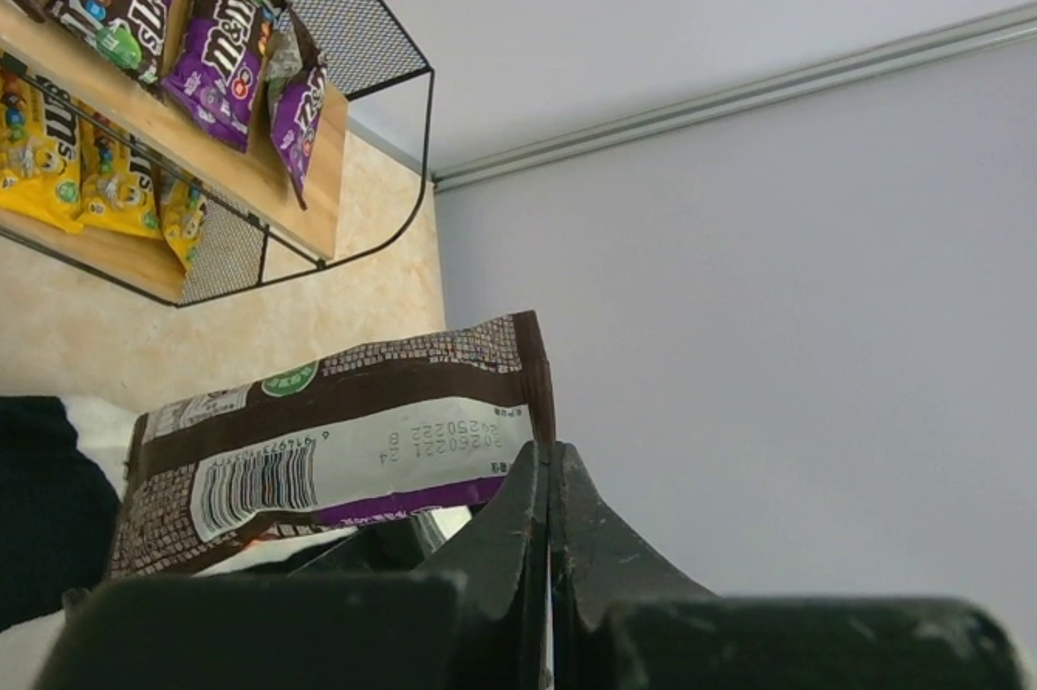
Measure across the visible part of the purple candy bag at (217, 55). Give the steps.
Actual size ~ 4.7 cm
Edge pixels: (182, 47), (260, 66)
Size in the image = sqrt((260 - 182)**2 + (66 - 47)**2) = 80 px
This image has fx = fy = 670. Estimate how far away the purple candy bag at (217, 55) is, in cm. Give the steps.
Depth = focal length * actual size / size in the image = 670 * 4.7 / 80 = 39.4 cm
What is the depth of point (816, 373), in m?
0.89
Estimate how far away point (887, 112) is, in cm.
89.0
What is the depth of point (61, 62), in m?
0.33
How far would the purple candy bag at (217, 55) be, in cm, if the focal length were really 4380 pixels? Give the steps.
Depth = focal length * actual size / size in the image = 4380 * 4.7 / 80 = 257.3 cm
